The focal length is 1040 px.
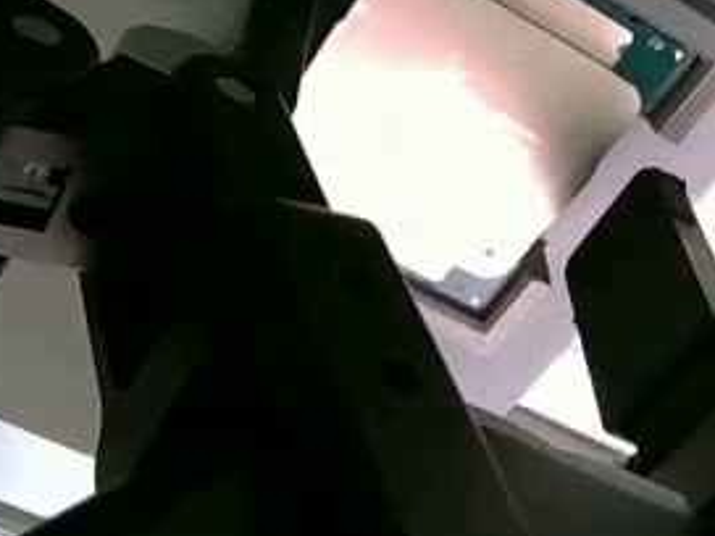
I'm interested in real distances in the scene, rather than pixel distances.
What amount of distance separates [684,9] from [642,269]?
3.6 cm

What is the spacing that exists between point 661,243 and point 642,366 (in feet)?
0.060

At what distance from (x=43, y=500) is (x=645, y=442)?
0.142 m

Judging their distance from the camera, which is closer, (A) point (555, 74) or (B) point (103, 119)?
(B) point (103, 119)

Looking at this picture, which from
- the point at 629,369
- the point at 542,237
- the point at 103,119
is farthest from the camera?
the point at 542,237

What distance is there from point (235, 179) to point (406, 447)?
3.6 centimetres

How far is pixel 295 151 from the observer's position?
108mm

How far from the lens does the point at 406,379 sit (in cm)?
8.2

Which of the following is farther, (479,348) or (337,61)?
(479,348)

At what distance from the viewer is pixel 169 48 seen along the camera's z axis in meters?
0.123

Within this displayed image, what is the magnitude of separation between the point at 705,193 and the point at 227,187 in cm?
9.9

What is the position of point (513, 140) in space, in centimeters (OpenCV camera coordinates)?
(2.3, -1.8, 14.8)

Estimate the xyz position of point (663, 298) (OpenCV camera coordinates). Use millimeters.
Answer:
(39, 4, 133)

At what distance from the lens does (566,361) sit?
198mm

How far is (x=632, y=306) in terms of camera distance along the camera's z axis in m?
0.137

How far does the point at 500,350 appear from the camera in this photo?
19.0cm

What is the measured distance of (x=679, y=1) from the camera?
0.451 ft

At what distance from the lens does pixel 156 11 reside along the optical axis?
5.92 inches

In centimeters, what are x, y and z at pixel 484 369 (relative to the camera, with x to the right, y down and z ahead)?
(2.3, 1.8, 19.2)

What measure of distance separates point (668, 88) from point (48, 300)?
11.0 centimetres

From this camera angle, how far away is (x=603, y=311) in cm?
14.2

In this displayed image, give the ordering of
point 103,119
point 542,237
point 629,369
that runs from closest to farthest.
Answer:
1. point 103,119
2. point 629,369
3. point 542,237

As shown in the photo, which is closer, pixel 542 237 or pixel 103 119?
pixel 103 119
